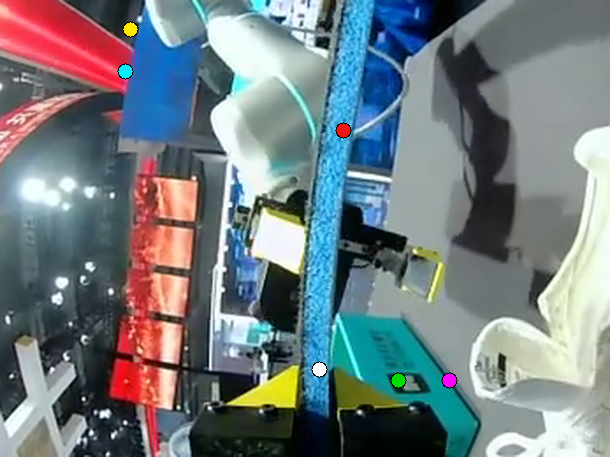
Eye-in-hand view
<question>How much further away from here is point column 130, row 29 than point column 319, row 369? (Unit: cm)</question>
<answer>Looks like 537 centimeters.</answer>
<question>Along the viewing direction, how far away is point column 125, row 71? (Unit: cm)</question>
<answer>Its depth is about 496 centimeters.</answer>
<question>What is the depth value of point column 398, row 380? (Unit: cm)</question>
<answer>Maybe 50 centimeters.</answer>
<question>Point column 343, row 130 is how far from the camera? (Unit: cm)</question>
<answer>Its depth is about 8 centimeters.</answer>
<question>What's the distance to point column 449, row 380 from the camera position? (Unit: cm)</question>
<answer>That's 51 centimeters.</answer>
